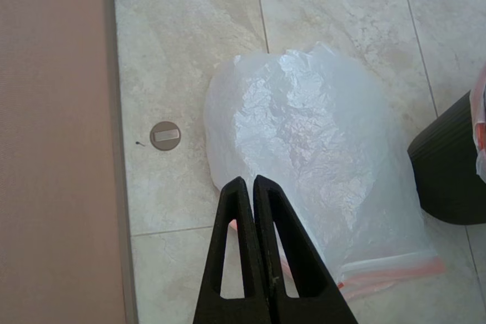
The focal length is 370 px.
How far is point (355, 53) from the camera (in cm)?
75.2
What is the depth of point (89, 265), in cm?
46.1
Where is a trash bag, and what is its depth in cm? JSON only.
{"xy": [302, 128], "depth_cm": 53.9}
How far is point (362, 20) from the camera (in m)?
0.771
